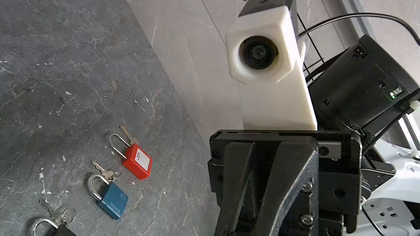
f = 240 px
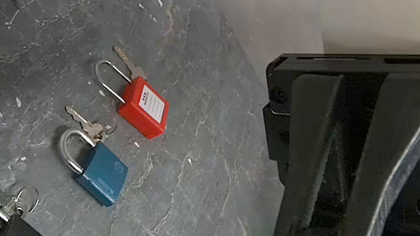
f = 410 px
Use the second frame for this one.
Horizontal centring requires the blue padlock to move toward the right.
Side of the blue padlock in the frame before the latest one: left.
